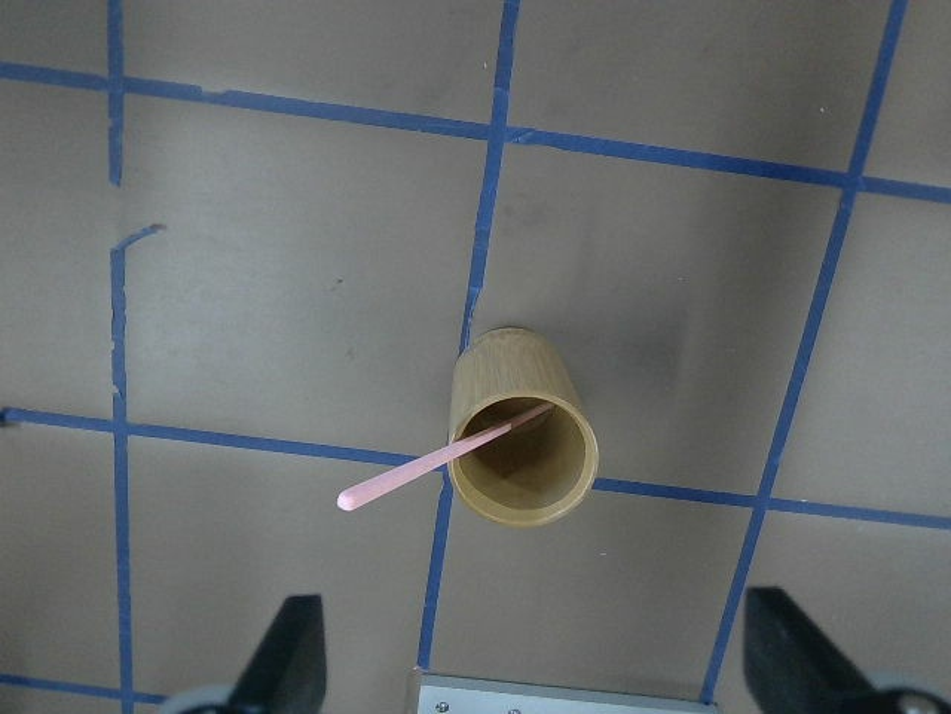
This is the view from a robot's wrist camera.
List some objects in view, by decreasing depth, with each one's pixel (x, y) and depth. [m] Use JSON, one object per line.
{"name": "wooden cup", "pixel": [538, 472], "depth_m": 0.430}
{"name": "pink stick", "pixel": [361, 494], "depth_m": 0.289}

